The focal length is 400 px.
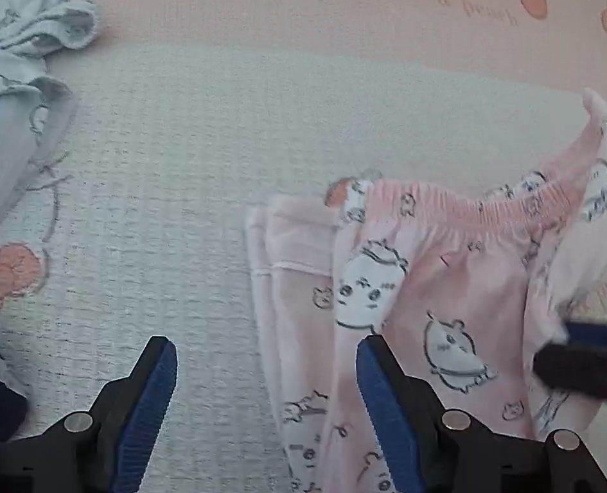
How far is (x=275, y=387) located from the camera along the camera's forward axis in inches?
6.21

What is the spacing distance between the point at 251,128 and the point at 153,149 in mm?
60

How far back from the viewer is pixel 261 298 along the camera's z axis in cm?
17.5

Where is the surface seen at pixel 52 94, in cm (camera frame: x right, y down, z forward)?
(-15.4, -9.6, 19.8)

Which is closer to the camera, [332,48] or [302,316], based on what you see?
[302,316]

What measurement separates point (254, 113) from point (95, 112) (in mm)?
100

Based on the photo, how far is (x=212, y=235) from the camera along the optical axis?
189mm

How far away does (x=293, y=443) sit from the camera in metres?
0.144

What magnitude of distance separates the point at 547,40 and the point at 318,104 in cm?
38.9

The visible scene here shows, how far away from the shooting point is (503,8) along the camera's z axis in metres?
0.378

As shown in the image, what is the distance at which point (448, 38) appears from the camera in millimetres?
343

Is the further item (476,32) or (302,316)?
(476,32)

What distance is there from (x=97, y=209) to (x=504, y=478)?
0.198 metres

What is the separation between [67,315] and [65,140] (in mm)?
108

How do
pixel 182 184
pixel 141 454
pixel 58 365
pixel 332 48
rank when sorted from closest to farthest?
pixel 141 454, pixel 58 365, pixel 182 184, pixel 332 48

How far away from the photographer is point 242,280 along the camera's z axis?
0.181 meters

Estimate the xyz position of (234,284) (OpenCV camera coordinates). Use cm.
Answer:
(-3.2, 1.7, 17.9)

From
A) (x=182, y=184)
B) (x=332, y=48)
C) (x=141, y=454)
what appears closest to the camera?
(x=141, y=454)

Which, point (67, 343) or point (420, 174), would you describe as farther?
point (420, 174)

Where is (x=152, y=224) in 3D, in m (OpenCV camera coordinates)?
(-0.074, -0.011, 0.185)

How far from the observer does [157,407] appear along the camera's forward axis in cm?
8.8

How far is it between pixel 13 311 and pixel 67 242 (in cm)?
4.4

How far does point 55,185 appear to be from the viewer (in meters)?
0.181
